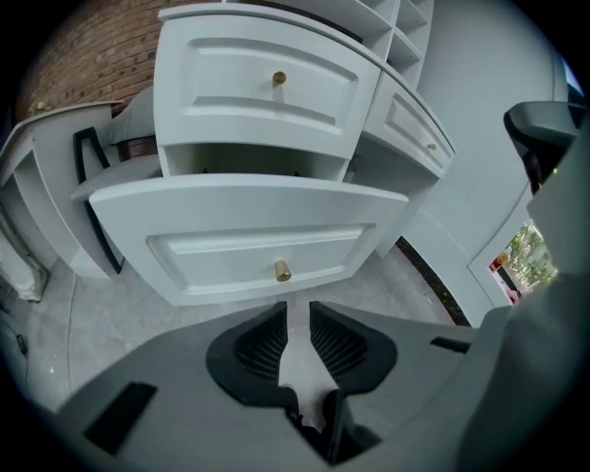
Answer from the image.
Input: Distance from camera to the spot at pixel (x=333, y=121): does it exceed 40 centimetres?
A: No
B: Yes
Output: A
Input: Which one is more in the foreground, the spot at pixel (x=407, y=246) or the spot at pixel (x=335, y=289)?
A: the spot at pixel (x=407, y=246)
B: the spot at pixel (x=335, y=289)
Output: B
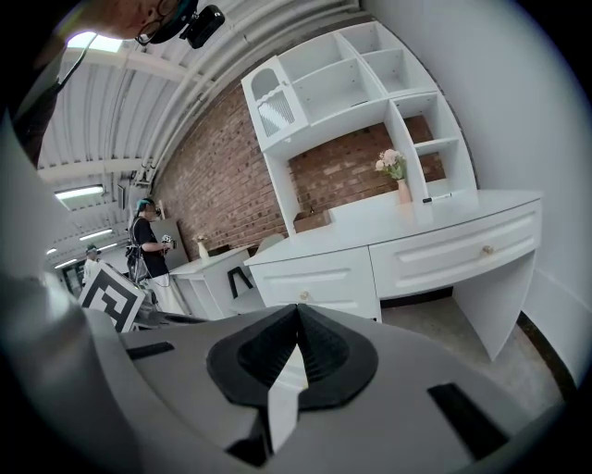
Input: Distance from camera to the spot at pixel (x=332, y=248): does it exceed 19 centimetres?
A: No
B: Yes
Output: B
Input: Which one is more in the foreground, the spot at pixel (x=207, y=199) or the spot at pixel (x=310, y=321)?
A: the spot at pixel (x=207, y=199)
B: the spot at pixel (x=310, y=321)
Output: B
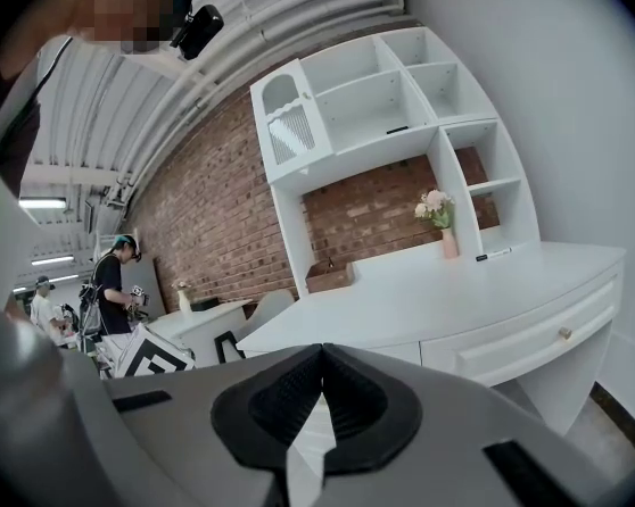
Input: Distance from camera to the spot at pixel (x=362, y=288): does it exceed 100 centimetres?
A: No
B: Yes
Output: A
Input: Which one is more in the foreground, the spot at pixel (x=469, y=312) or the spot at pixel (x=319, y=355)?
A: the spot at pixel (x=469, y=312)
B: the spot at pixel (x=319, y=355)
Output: B
